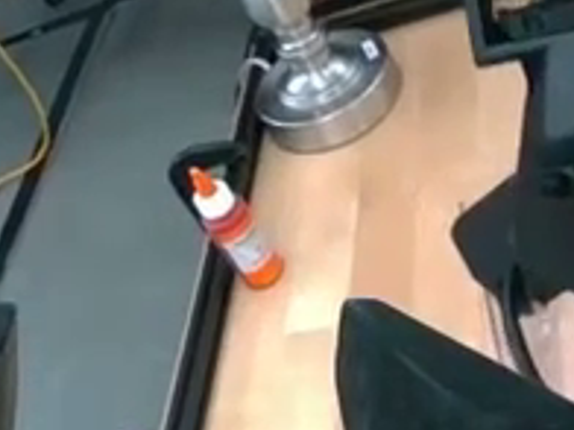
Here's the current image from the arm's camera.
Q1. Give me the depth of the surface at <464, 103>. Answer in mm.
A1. Its depth is about 817 millimeters.

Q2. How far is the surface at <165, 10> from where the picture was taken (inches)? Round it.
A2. The depth is 126 inches.

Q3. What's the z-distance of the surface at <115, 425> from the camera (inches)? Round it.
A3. 78 inches, roughly.

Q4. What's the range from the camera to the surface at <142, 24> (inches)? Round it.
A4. Maybe 126 inches.

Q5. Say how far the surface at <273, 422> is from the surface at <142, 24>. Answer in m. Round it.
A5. Close to 2.70 meters.

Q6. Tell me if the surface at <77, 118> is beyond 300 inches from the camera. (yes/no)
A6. No.

